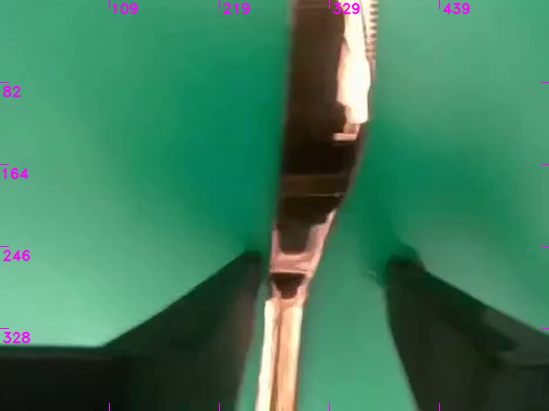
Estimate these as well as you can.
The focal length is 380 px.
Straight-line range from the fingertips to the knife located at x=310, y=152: 1.3 in.
